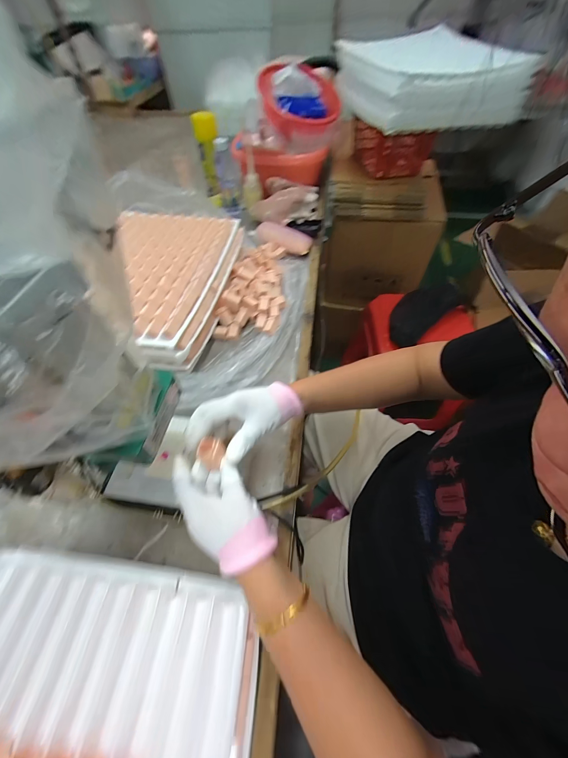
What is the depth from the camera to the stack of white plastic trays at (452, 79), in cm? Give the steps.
Edges: (338, 79), (543, 64)
Actual size across the line of sight ≈ 48.9 cm
Size in pixels = √((543 - 338)² + (79 - 64)²) = 206 px
Focal length ≈ 280 px
Distance from the camera = focal length · actual size / size in pixels = 280 · 48.9 / 206 = 66.5 cm
